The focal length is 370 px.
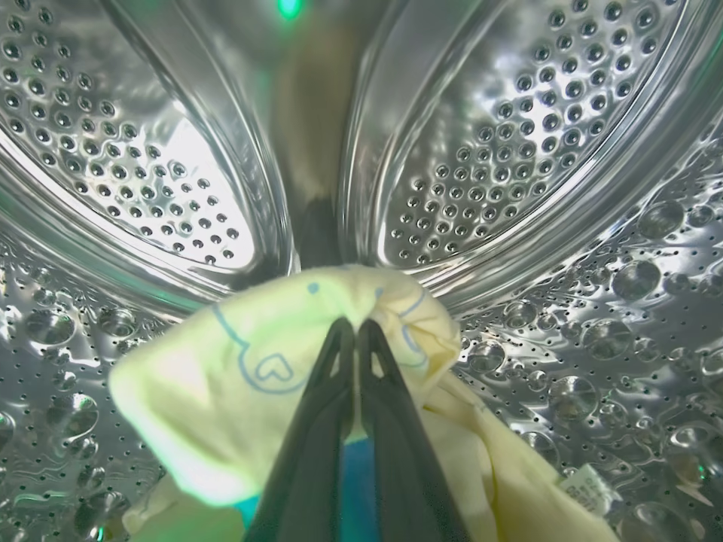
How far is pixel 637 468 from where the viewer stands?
0.176m

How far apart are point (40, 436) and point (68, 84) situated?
0.212 metres

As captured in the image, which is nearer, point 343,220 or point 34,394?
point 34,394

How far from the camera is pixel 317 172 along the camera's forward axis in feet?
0.855

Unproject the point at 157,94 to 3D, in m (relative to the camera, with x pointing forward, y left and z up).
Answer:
(0.231, 0.129, 0.112)

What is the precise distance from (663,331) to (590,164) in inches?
4.84

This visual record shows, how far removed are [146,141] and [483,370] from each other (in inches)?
10.99

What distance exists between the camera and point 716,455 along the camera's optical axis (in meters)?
0.154

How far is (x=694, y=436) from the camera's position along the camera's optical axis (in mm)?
164

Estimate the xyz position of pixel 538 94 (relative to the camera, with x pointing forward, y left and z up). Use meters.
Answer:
(0.243, -0.113, 0.113)

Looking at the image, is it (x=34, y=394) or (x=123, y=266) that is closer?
(x=34, y=394)

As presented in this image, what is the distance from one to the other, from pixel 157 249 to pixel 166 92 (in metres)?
0.122

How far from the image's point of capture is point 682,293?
0.641ft

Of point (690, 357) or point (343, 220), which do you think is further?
point (343, 220)

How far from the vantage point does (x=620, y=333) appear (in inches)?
8.32

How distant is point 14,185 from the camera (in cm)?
24.5

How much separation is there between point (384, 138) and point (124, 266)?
223 millimetres

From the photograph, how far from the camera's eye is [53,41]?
0.694 feet

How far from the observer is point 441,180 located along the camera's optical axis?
0.901ft

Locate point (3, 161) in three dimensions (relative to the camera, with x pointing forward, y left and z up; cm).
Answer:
(23.9, 24.4, 7.5)

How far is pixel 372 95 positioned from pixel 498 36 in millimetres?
81
